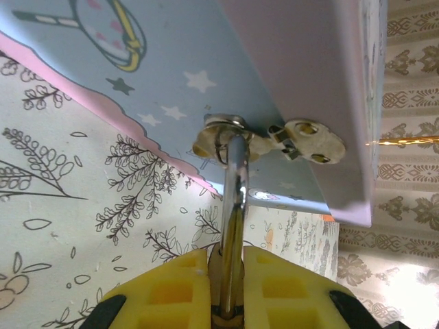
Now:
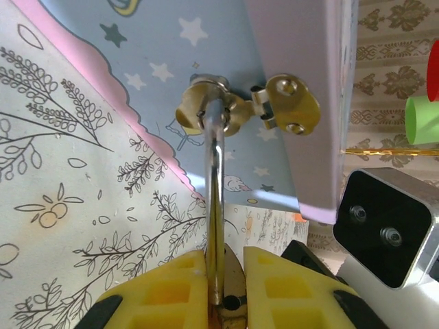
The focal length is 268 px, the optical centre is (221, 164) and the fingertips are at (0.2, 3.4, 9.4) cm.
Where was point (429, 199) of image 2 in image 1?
out of view
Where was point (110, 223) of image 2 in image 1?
[90, 280]
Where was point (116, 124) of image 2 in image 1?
[89, 166]
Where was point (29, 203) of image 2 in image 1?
out of view
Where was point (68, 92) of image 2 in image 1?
[15, 143]
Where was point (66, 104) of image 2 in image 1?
[14, 158]
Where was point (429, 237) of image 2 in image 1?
out of view
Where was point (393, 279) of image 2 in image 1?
out of view
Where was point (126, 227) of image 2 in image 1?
[113, 279]
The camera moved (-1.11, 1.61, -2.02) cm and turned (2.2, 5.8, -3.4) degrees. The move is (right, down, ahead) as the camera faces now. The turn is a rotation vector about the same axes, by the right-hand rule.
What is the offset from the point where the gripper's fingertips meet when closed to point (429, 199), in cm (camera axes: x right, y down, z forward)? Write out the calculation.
Same point in image 1: out of view, so can't triangulate
Depth by eye ~ 10.3 cm
Right of the camera = (x - centre x) * depth / focal length = (429 - 221) * 10.3 / 268 = 8.0 cm
Down from the camera = (y - centre y) * depth / focal length = (199 - 164) * 10.3 / 268 = 1.3 cm
Offset = (right, down, depth) - fingertips = (8.0, 1.3, 10.3) - (0.2, 3.4, 9.4) = (7.8, -2.1, 0.9) cm
Between the fingers? no
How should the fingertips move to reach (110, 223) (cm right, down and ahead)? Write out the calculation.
Same point in image 1: (90, 280)
Lens distortion: small
With the camera's turn undone = (90, 280) rotated by (-2.2, -5.8, 3.4) degrees = (44, 290)
Disparity in y = 290 - 223 = 67 px
Pixels from centre = 290 - 164 = 126 px
Depth = (focal length * move down - pixels from centre * move ahead) / disparity = (268 * 1.61 - 126 * (-2.02)) / 67 = (431.48 - (-254.52)) / 67 = 686 / 67 = 10.2 cm
Right of the camera = (x - centre x) * depth / focal length = (110 - 221) * 10.2 / 268 = -4.2 cm
Down from the camera = (y - centre y) * depth / focal length = (223 - 164) * 10.2 / 268 = 2.2 cm
Offset = (right, down, depth) - fingertips = (-4.2, 2.2, 10.2) - (0.2, 3.4, 9.4) = (-4.4, -1.2, 0.8) cm
Between the fingers? maybe
